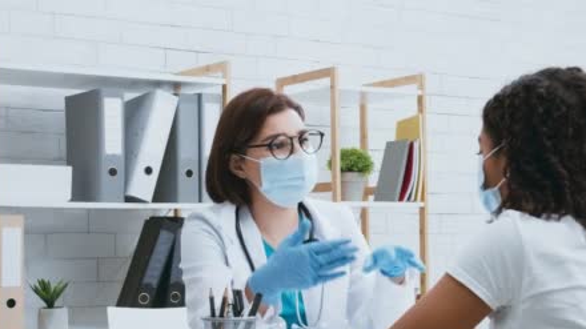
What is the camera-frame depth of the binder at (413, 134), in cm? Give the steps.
Edge pixels: (410, 116), (410, 200)
Actual span parallel to the image plane ≈ 29.8 cm
Apparent span = 200 − 116 = 84 px
Focal length ≈ 1080 px
Distance = focal length × actual span / apparent span = 1080 × 29.8 / 84 = 383.1 cm
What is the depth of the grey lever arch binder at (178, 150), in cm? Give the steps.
Edge pixels: (180, 94), (179, 202)
Actual span parallel to the image plane ≈ 33.0 cm
Apparent span = √((180 − 179)² + (202 − 94)²) = 108 px
Distance = focal length × actual span / apparent span = 1080 × 33.0 / 108 = 330.0 cm
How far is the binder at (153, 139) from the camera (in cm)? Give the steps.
Edge pixels: (156, 89), (130, 200)
Actual span parallel to the image plane ≈ 33.9 cm
Apparent span = √((156 − 130)² + (200 − 89)²) = 114 px
Distance = focal length × actual span / apparent span = 1080 × 33.9 / 114 = 321.2 cm
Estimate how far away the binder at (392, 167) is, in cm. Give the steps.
Edge pixels: (397, 140), (386, 201)
Actual span parallel to the image plane ≈ 22.0 cm
Apparent span = √((397 − 386)² + (201 − 140)²) = 62 px
Distance = focal length × actual span / apparent span = 1080 × 22.0 / 62 = 383.2 cm
